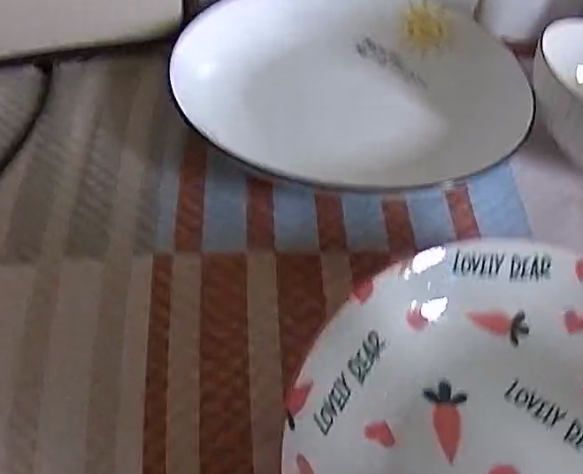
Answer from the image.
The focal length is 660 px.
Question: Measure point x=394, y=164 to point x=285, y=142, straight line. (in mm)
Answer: 58 mm.

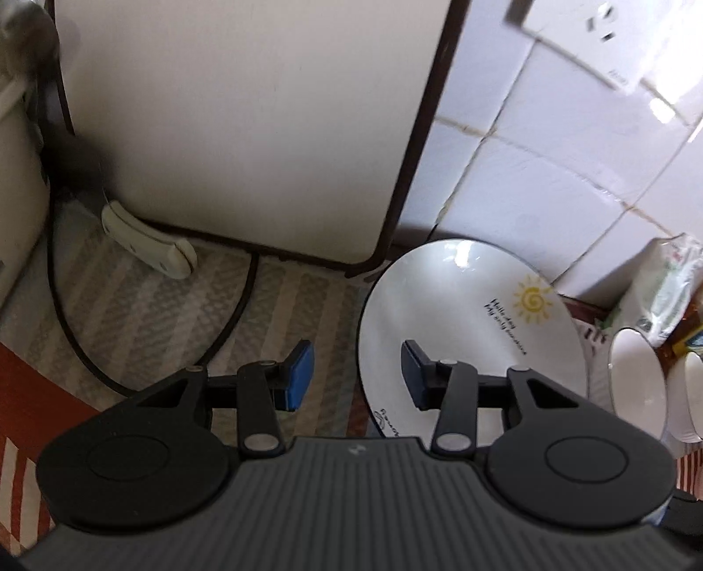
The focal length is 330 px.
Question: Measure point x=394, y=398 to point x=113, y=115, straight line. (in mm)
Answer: 276 mm.

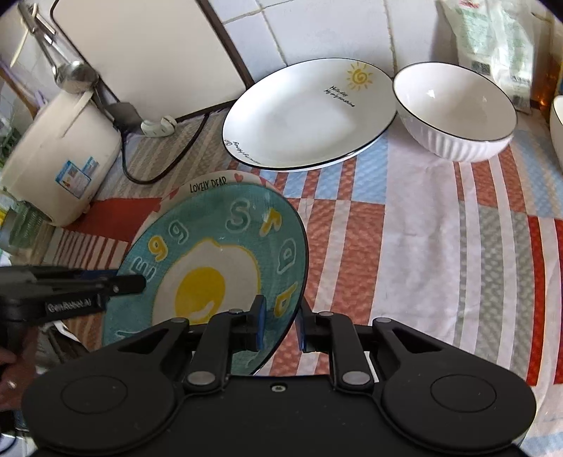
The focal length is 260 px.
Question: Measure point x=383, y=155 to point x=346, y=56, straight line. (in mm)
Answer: 170 mm.

